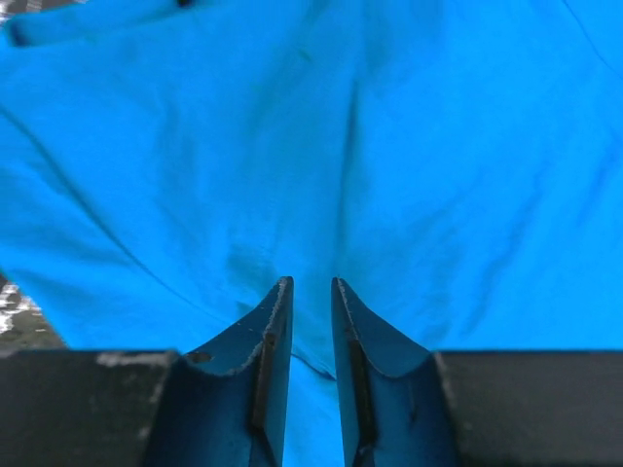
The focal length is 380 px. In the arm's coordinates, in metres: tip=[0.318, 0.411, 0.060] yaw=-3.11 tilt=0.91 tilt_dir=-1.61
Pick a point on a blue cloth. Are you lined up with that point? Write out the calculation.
Blue cloth: at (421, 151)
Spot straight below the gripper: (304, 279)
Error right in the picture ≈ 0.061 m
Error up in the picture ≈ 0.065 m
Picture right, in the arm's axes = (cos(yaw), sin(yaw)) = (cos(-3.11), sin(-3.11)) = (-1.000, -0.032)
Picture up, in the arm's axes = (-sin(yaw), cos(yaw)) = (0.032, -1.000)
Move = error right × picture right + error up × picture up = 0.061 × (-1.000, -0.032) + 0.065 × (0.032, -1.000) = (-0.059, -0.067) m
Target = tip + move = (0.318, 0.411) + (-0.059, -0.067) = (0.259, 0.344) m
Distance to move = √((-0.059)² + (-0.067)²) = 0.089 m
Lined up (within 0.02 m)? 0.089 ≥ 0.02, so no
